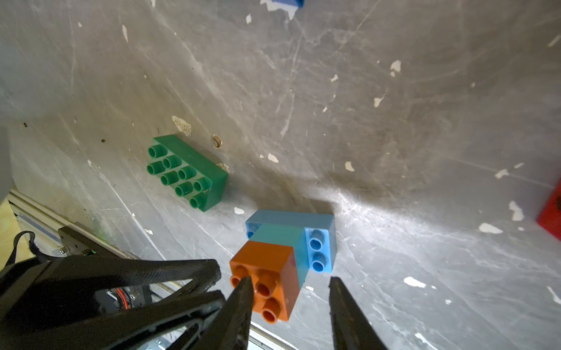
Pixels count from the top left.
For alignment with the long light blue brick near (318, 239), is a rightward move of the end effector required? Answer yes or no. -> yes
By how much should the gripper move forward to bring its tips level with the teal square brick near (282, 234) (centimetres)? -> 3.5
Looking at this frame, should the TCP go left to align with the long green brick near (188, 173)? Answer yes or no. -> yes
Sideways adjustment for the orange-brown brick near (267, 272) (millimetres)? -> left by 10
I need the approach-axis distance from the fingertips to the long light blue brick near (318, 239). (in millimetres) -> 32
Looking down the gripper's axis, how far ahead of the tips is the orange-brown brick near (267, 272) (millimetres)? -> 7
